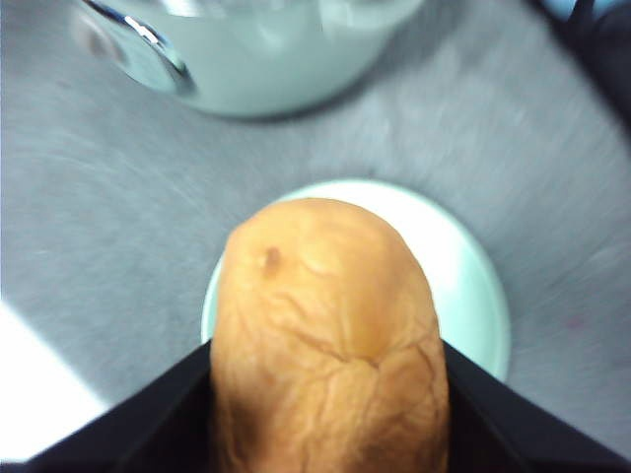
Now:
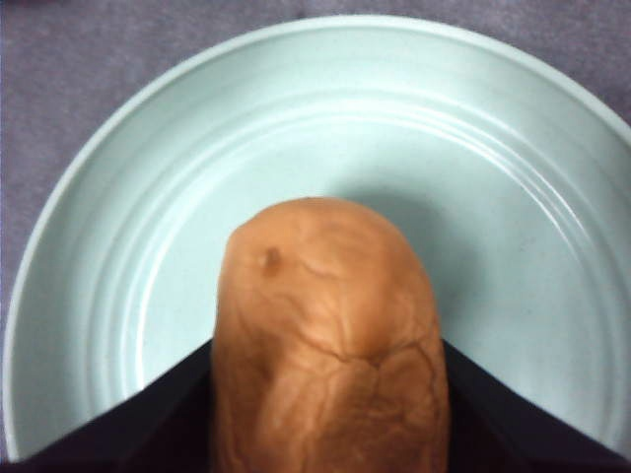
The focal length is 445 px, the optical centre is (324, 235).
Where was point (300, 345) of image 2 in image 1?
moved
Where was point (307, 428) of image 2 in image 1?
moved
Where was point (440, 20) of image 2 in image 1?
[430, 196]
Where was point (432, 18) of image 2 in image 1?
[427, 194]
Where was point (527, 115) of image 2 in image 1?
[452, 248]
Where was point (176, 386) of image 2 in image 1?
on the gripper
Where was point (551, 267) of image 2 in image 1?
[446, 311]
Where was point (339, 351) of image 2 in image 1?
moved
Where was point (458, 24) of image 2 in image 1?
[437, 200]
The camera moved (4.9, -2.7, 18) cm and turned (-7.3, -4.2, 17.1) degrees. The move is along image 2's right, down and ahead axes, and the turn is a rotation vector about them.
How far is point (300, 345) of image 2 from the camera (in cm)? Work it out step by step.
In image 1: it moved, so can't triangulate
Estimated depth ≈ 8.1 cm
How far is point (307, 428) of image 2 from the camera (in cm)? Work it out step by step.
In image 1: it moved, so can't triangulate
Estimated depth ≈ 7.5 cm
